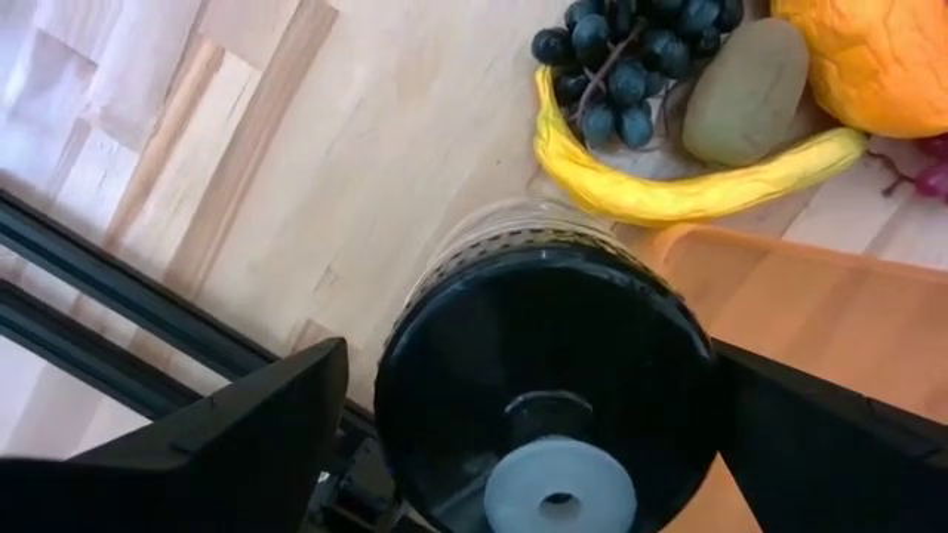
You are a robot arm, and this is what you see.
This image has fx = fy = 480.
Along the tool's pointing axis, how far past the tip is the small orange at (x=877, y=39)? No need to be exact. 14 cm.
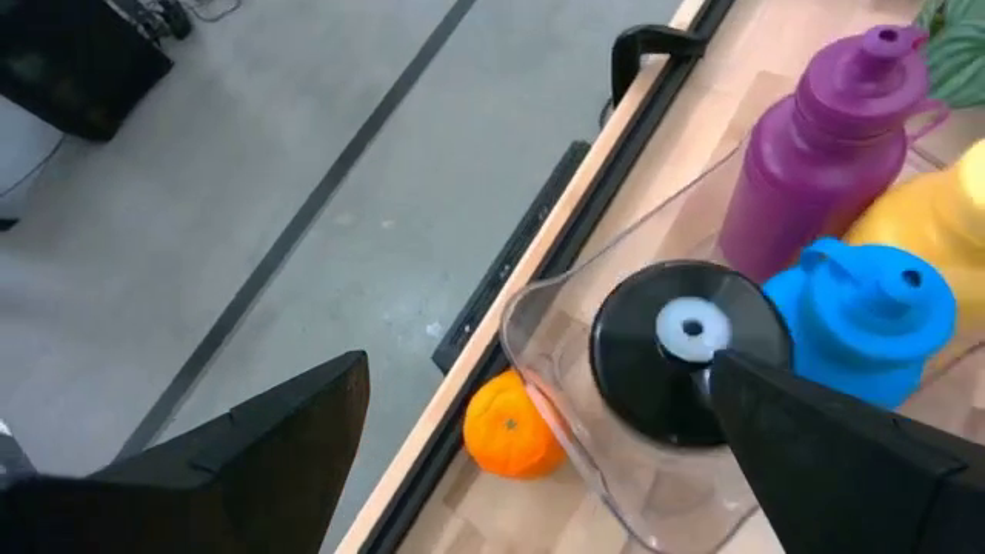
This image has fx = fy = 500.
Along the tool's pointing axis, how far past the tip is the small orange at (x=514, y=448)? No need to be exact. 17 cm.
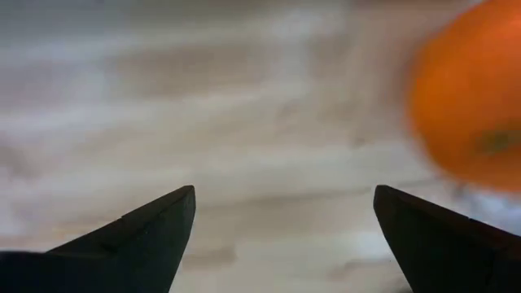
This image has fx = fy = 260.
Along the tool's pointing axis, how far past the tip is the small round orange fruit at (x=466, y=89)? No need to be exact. 4 cm.
